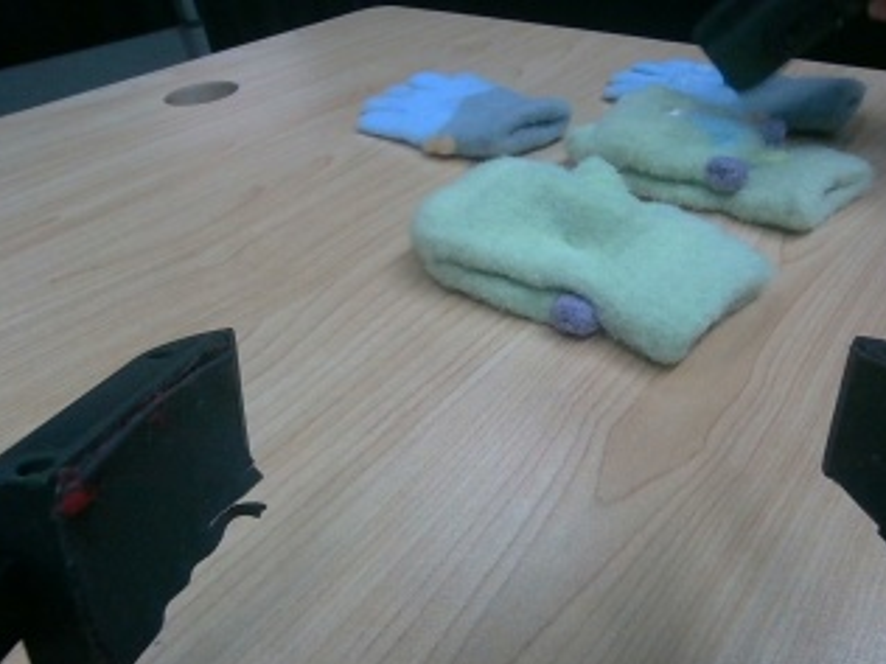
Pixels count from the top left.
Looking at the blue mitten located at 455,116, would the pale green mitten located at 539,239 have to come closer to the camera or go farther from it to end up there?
Farther

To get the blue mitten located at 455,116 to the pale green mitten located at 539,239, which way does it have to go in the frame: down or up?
Down

